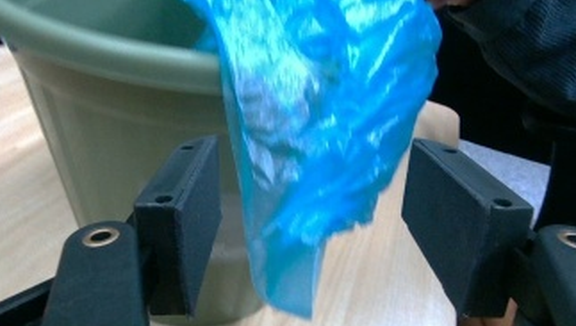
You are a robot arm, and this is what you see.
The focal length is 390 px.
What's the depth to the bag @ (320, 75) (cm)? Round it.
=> Looks like 13 centimeters.
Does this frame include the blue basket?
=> Nope.
